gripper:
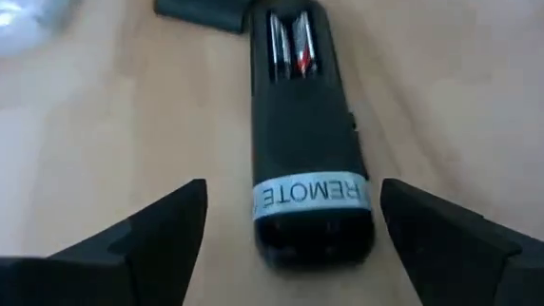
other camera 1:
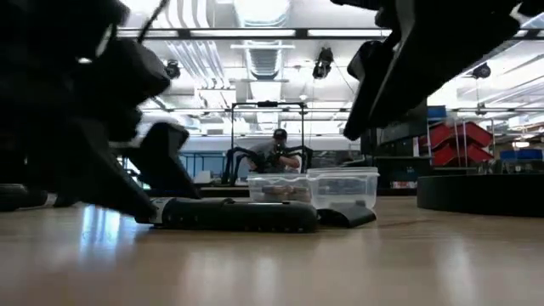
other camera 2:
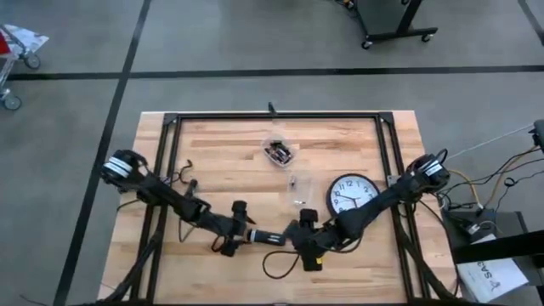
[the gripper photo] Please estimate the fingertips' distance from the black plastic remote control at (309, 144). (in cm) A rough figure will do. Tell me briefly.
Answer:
Close to 2 centimeters.
